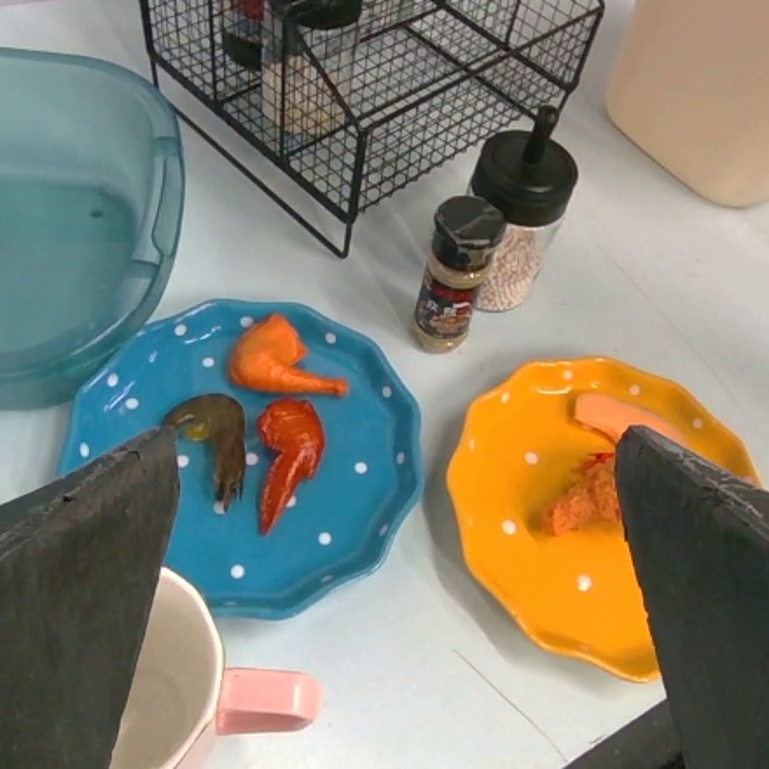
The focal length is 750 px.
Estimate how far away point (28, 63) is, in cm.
48.4
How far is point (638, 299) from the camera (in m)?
0.55
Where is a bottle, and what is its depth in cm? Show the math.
Position in the image: (467, 219)
Opposite edges: (427, 265), (480, 283)
Apparent span = √((480 - 427)² + (283 - 265)²) = 56 px
Physical span ≈ 3.3 cm
Distance = focal length × physical span / apparent span = 750 × 3.3 / 56 = 44.2 cm
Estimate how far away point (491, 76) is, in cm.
67.8
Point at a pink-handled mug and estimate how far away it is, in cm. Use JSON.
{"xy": [194, 699], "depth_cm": 26.7}
